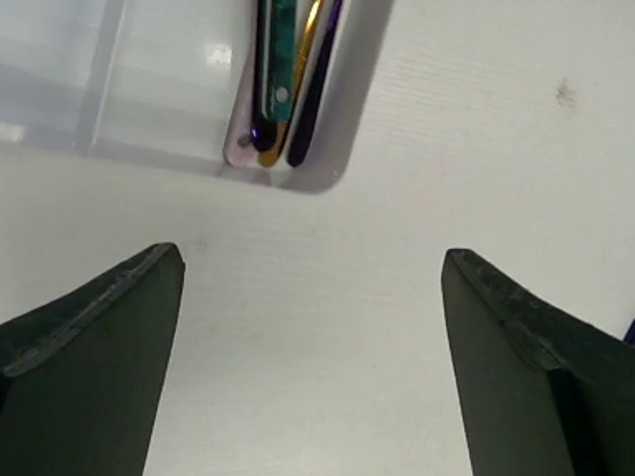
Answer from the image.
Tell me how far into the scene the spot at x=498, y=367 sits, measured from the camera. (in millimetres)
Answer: 103
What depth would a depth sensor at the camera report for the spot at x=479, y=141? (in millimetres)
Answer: 346
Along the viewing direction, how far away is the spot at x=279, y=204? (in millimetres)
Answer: 306
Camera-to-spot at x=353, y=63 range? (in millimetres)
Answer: 297
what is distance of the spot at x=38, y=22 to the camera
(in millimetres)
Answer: 232
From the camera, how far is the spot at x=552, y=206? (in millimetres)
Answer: 388
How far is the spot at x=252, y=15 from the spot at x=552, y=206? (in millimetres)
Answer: 222
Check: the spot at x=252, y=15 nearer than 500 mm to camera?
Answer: yep
